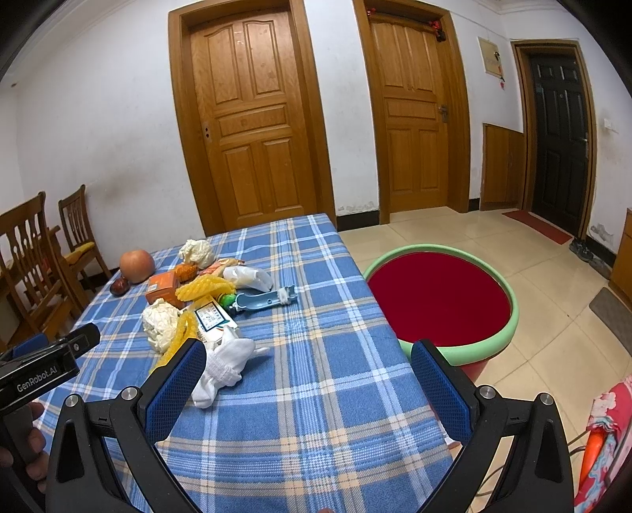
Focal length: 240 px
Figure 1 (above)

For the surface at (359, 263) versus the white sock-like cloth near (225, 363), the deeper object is the surface at (359, 263).
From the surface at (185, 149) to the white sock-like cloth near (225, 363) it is 1.645 m.
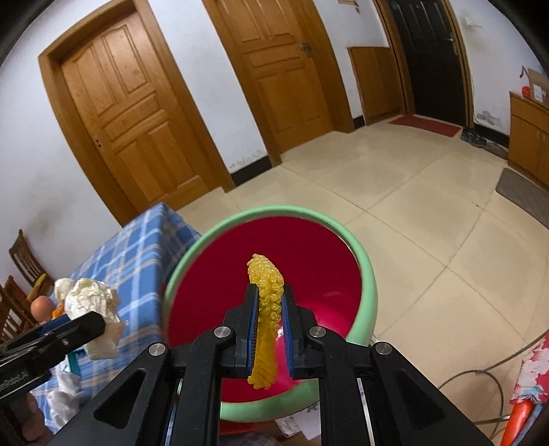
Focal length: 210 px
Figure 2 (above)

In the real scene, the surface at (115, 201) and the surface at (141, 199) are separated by 0.268 m, point to point.
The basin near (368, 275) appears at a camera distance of 0.158 m.
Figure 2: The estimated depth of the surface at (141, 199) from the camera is 1.598 m.
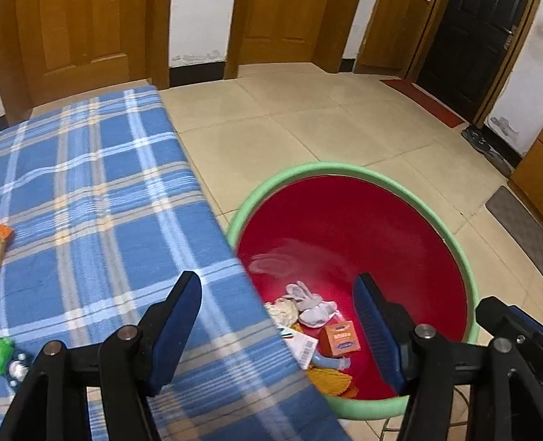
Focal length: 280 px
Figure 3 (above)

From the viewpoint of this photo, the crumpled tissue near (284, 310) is 0.397 m away.
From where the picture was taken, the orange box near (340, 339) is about 0.378 m away.
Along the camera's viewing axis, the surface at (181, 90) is 1.415 m out.
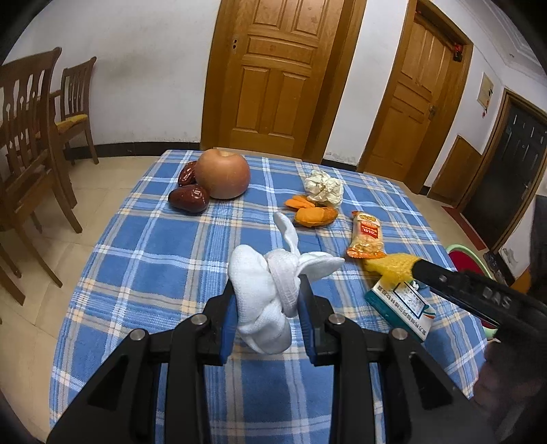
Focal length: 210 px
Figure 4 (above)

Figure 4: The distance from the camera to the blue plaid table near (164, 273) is 0.180 m.
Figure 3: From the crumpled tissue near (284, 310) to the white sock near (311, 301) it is 0.051 m.
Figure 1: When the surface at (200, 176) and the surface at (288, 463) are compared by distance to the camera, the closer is the surface at (288, 463).
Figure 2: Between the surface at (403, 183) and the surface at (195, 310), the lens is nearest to the surface at (195, 310).
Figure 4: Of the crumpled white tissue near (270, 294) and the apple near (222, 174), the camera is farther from the apple.
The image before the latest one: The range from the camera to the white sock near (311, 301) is 0.422 m.
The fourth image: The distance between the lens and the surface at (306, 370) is 0.139 m.
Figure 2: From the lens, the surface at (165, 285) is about 0.250 m away.
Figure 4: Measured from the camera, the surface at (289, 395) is 0.120 m away.
